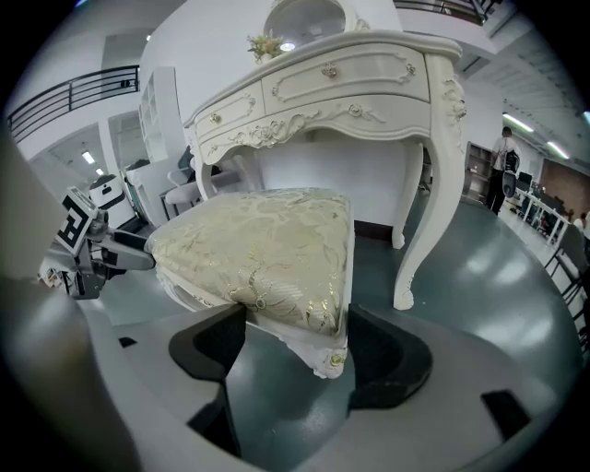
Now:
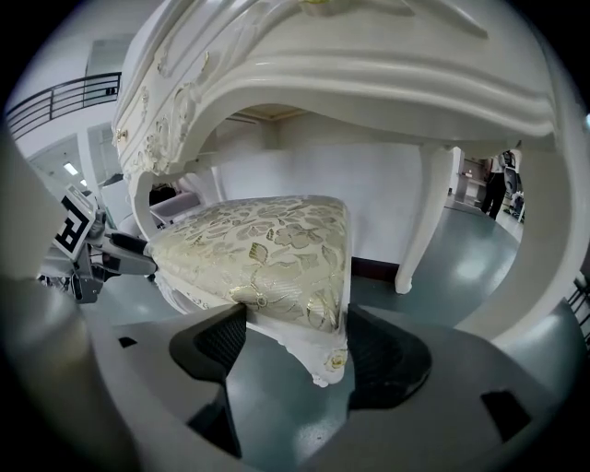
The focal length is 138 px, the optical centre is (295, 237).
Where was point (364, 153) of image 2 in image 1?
[368, 146]
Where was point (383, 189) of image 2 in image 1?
[380, 170]
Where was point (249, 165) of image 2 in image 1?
[286, 151]
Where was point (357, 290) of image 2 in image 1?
[363, 244]
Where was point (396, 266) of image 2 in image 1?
[393, 228]
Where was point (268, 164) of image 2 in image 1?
[301, 151]
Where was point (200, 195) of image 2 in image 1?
[242, 173]
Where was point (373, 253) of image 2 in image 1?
[375, 217]
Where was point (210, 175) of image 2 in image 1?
[252, 158]
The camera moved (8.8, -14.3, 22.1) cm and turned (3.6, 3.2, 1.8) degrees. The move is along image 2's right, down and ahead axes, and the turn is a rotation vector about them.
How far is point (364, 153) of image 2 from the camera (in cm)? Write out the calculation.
In image 1: (368, 146)
Lens distortion: too large to triangulate
Depth by eye ~ 34.8 cm
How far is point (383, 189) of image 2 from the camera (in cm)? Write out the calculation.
In image 1: (380, 170)
Lens distortion: too large to triangulate
Depth by eye ~ 37.8 cm
